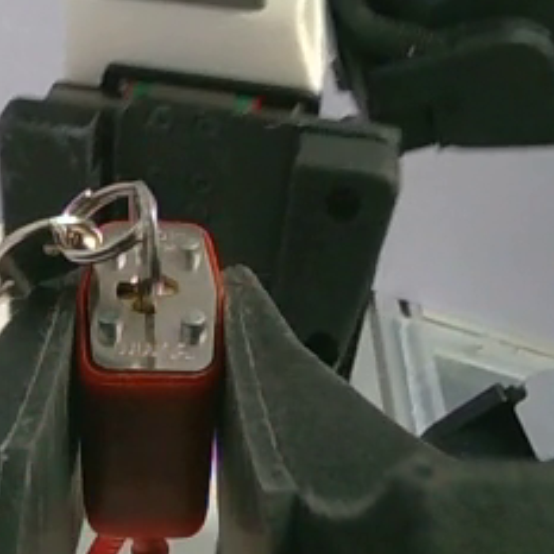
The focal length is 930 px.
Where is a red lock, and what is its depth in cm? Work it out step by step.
Pixel: (148, 336)
Opposite edges: (149, 272), (149, 538)
Size in the image = 538 - 272 = 266 px
Actual size: about 3.5 cm
Depth = focal length * actual size / size in the image = 930 * 3.5 / 266 = 12.2 cm
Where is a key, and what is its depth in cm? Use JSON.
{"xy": [32, 253], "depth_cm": 12.0}
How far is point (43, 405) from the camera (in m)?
0.09
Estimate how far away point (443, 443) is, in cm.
43.4
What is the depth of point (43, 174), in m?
0.20
